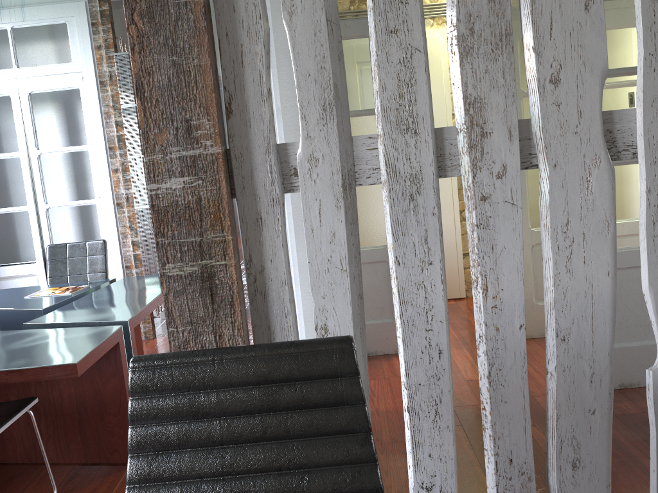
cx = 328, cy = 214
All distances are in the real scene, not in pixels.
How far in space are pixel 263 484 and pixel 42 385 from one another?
214 centimetres

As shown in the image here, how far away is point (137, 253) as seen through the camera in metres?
4.57

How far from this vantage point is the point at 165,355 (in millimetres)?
1047

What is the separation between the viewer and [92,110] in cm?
445

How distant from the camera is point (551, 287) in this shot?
1362 millimetres

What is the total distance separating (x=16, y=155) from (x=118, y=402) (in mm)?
2731

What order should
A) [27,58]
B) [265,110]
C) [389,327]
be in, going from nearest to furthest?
[265,110] < [389,327] < [27,58]

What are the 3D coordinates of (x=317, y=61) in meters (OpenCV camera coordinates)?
(-0.03, -0.35, 1.30)

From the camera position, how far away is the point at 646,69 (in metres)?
1.30

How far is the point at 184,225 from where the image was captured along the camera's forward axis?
1.30 meters

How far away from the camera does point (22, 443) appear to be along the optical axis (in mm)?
2775

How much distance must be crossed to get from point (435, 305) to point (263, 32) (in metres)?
0.75

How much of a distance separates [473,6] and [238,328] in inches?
36.0

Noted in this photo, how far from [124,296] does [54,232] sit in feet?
6.77

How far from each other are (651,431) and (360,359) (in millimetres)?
744

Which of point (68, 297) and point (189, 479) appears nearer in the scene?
point (189, 479)

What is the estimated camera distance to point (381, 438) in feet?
8.85

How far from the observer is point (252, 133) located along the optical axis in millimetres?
1317

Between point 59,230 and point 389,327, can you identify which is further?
point 59,230

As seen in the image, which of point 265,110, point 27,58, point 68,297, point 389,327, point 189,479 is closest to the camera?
point 189,479

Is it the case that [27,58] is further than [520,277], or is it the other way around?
[27,58]

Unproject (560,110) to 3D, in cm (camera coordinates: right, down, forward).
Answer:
(53, -24, 131)

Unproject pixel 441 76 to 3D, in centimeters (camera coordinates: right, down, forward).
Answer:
(93, -115, 471)
